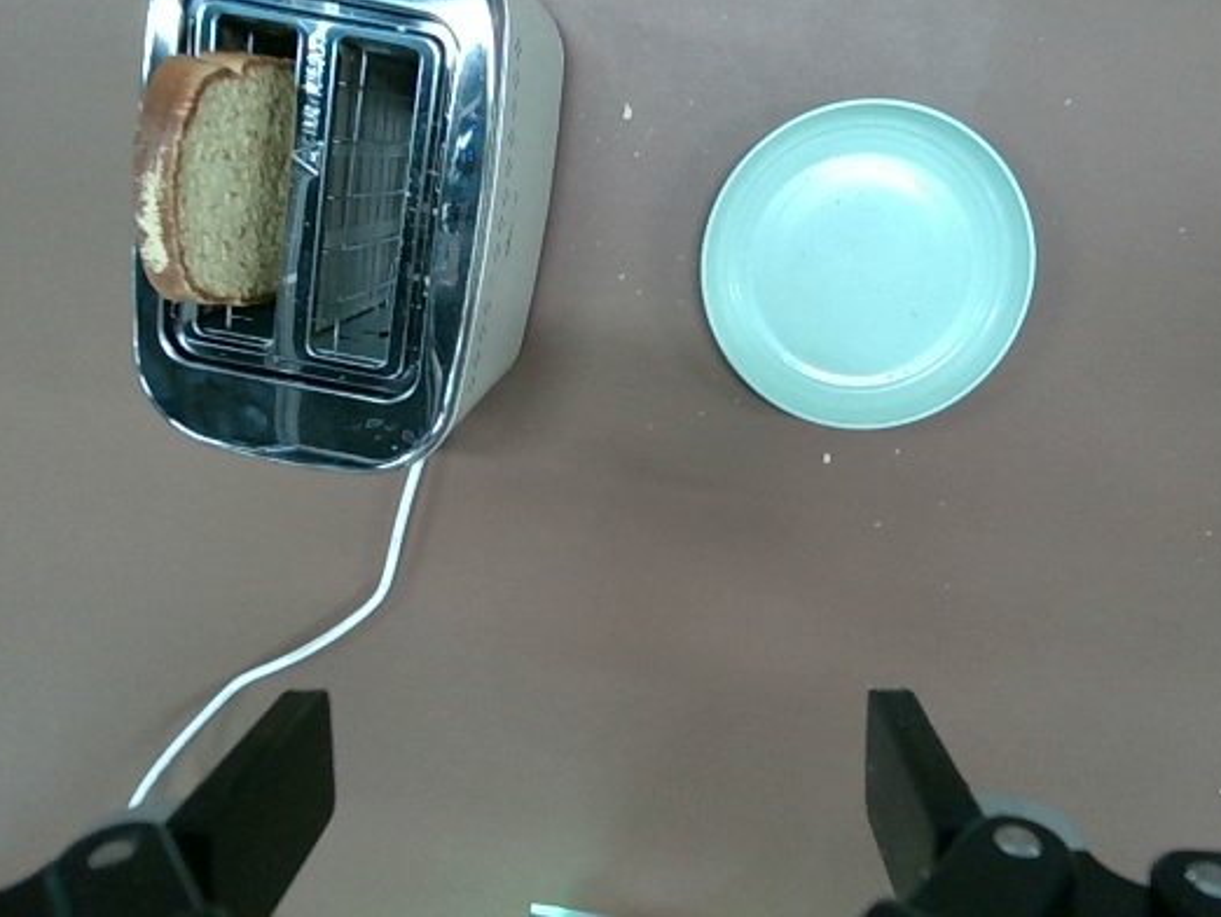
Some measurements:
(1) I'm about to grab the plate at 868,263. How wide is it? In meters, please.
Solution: roughly 0.199 meters
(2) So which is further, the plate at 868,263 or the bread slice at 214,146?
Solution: the plate
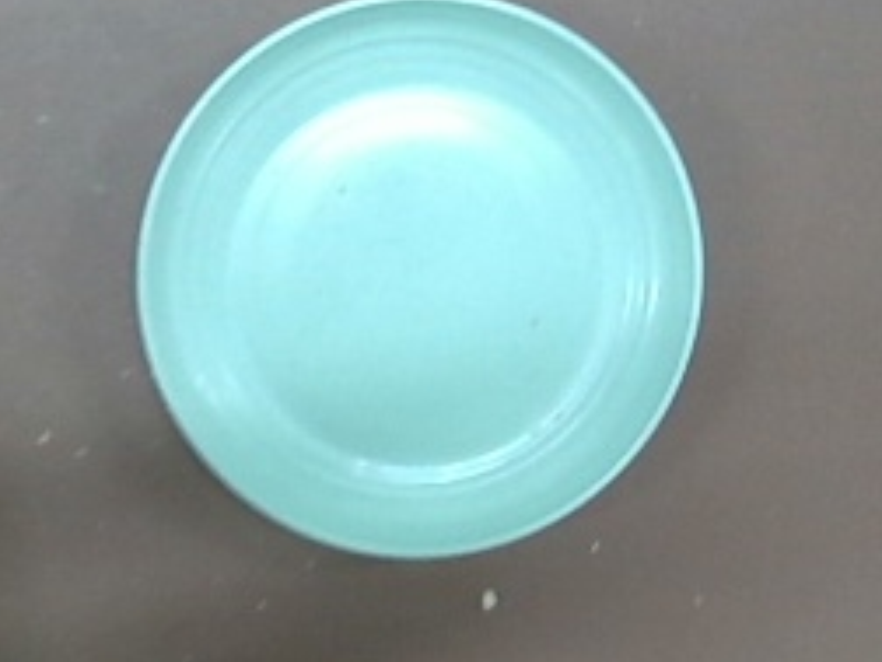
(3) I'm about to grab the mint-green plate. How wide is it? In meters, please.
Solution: roughly 0.199 meters
